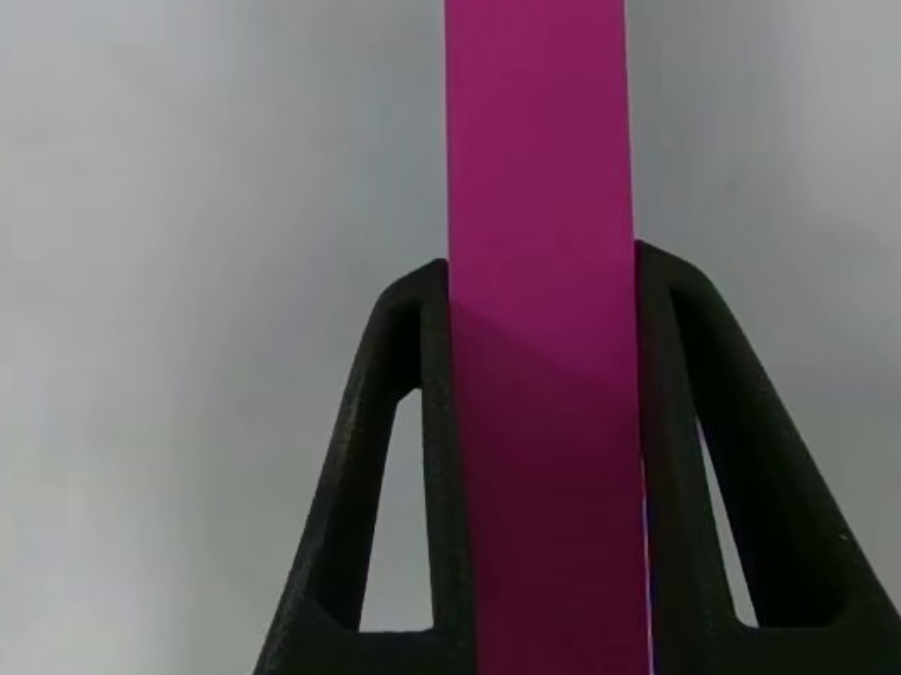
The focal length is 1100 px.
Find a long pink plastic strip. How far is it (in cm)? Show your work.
Position in the image: (539, 142)
Edges: (448, 286), (634, 278)
Size in the image = sqrt((634 - 448)^2 + (286 - 278)^2) = 186 px
Physical size: about 2.0 cm
Depth = focal length * physical size / size in the image = 1100 * 2.0 / 186 = 11.8 cm
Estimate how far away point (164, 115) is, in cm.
16.0
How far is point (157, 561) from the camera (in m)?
0.152
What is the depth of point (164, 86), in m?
0.161
